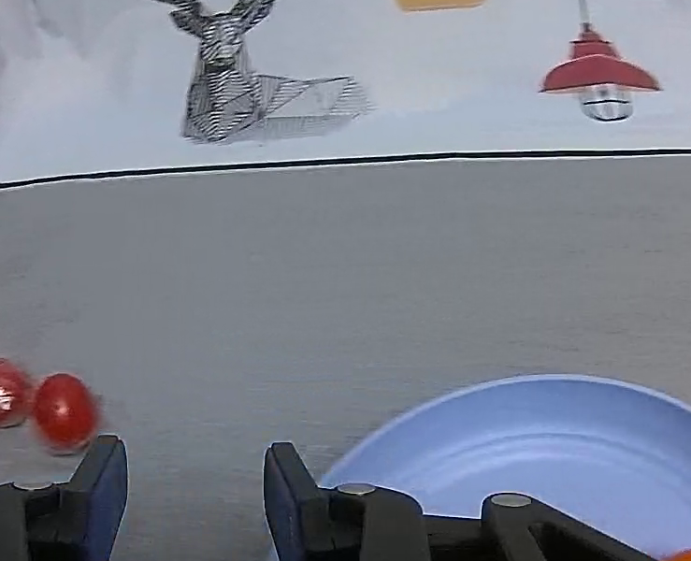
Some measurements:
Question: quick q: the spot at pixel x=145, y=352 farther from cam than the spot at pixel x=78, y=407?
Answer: Yes

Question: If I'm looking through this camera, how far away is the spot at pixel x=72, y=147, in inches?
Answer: 17.8 inches

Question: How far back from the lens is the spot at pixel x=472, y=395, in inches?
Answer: 10.0 inches

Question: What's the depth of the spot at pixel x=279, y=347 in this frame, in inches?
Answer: 12.5 inches

